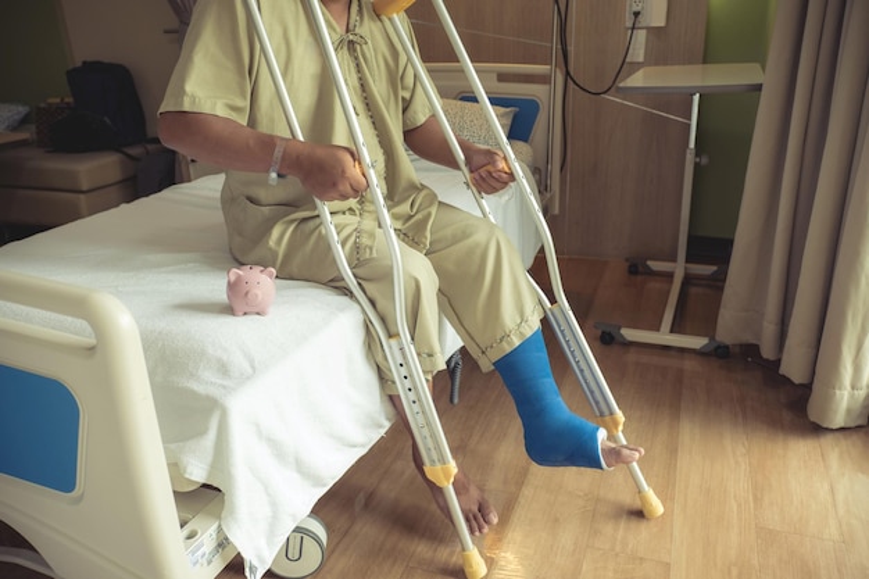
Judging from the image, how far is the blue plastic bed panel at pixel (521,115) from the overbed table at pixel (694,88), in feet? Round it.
3
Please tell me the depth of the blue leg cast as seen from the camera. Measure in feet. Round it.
9
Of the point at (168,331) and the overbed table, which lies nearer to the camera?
point at (168,331)
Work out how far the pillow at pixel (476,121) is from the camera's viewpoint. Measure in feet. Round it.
13
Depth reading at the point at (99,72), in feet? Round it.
18
